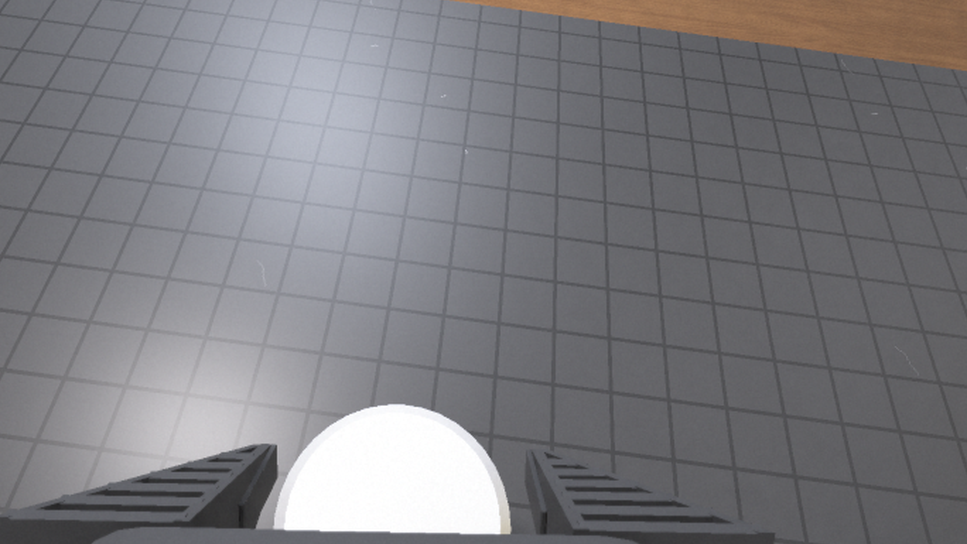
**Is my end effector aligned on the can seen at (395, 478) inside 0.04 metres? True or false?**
True.

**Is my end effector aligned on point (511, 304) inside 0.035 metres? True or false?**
False.

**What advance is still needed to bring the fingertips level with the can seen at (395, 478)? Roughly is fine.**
4 centimetres.

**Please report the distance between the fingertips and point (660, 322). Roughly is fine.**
24 centimetres.

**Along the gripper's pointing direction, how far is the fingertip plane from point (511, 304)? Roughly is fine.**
20 centimetres.

